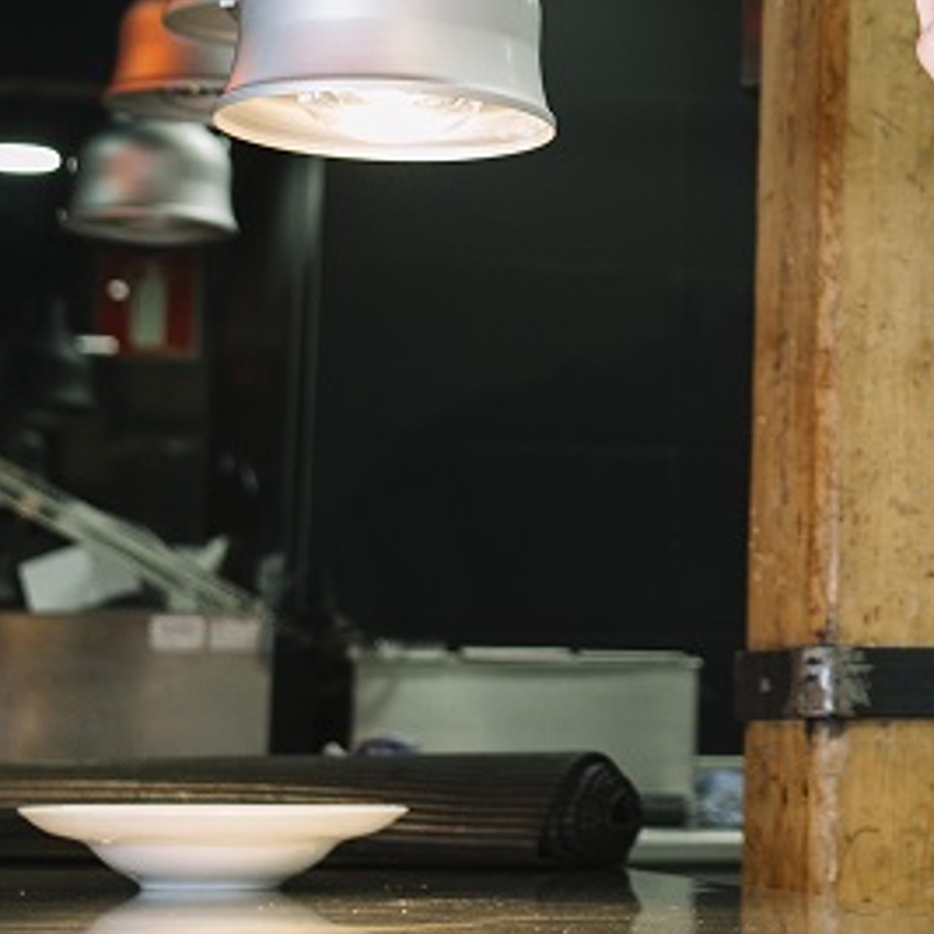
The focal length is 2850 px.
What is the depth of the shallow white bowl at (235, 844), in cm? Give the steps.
Opposite edges: (18, 810), (407, 810)
True span ≈ 27.1 cm
Apparent span = 407 - 18 = 389 px
Depth = focal length · true span / apparent span = 2850 · 27.1 / 389 = 198.5 cm
